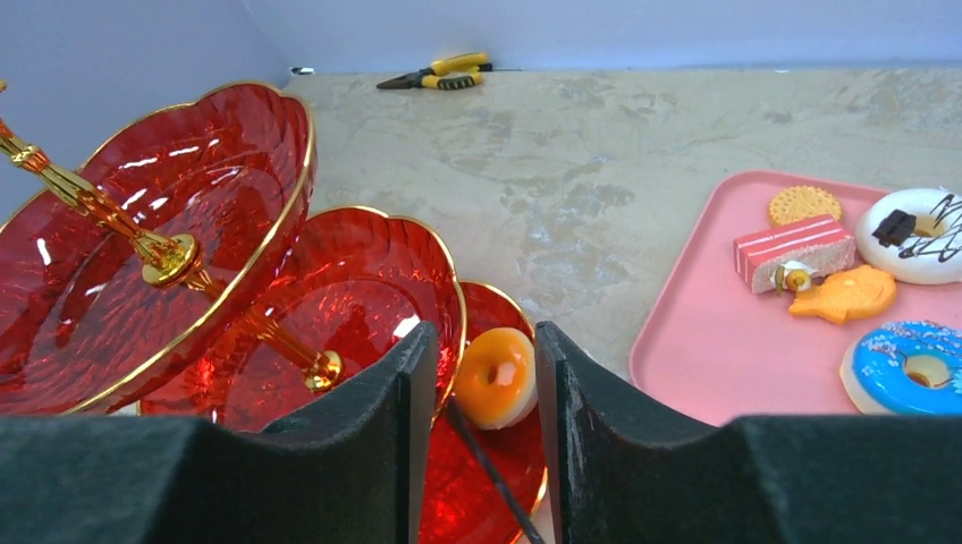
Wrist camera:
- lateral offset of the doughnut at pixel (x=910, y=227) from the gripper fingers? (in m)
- 0.264 m right
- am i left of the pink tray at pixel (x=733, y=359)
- Yes
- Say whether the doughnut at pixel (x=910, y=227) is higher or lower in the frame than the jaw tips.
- Higher
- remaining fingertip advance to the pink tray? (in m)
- 0.080 m
